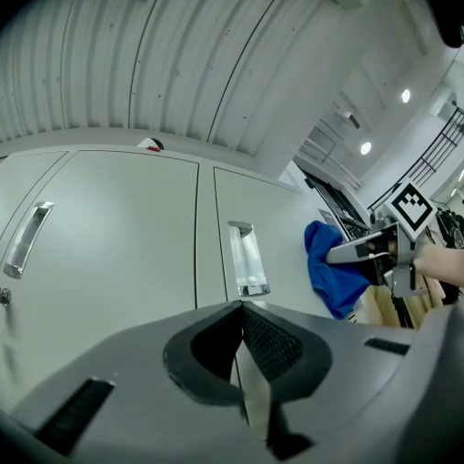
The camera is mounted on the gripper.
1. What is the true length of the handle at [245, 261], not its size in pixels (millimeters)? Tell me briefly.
I make the handle at [245, 261] about 103 mm.
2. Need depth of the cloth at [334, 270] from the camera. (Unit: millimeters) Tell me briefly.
It's 189 mm away.
